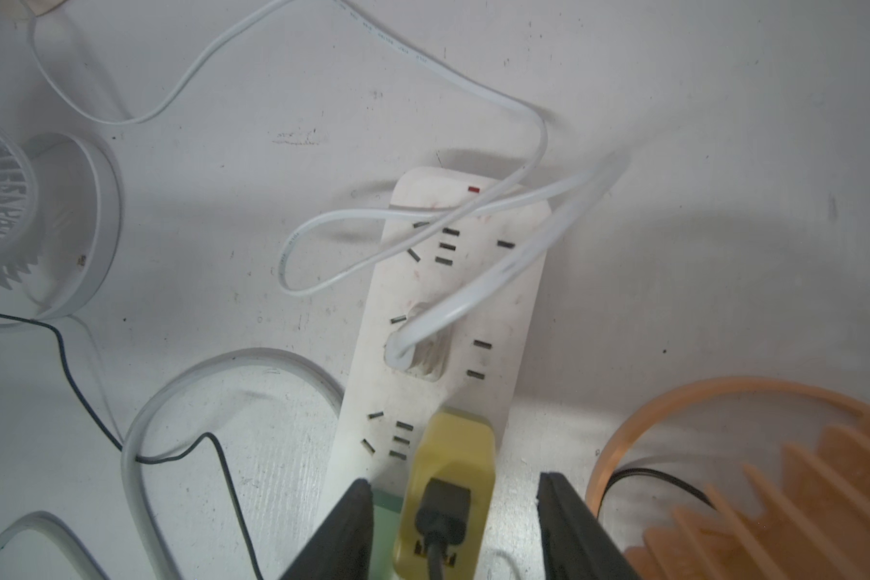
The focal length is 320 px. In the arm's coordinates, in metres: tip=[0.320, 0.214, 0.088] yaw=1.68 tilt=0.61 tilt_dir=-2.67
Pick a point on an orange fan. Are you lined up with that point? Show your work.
Orange fan: pixel (773, 508)
Where the gripper would land if lowered straight down: (464, 415)
Gap right in the image ≈ 0.122 m
Gap up in the image ≈ -0.022 m
Image right, in the arm's axes = (cos(yaw), sin(yaw)) = (cos(1.68), sin(1.68)) = (-0.109, 0.994)
Image up, in the arm's axes = (-sin(yaw), cos(yaw)) = (-0.994, -0.109)
Move = gap right * image right + gap up * image up = 0.122 * (-0.109, 0.994) + (-0.022) * (-0.994, -0.109) = (0.009, 0.124) m
Target = tip + move = (0.320, 0.214) + (0.009, 0.124) = (0.329, 0.338) m
Distance to move = sqrt(0.009^2 + 0.124^2) = 0.124 m
Lined up (within 0.02 m)? 0.124 >= 0.02, so no
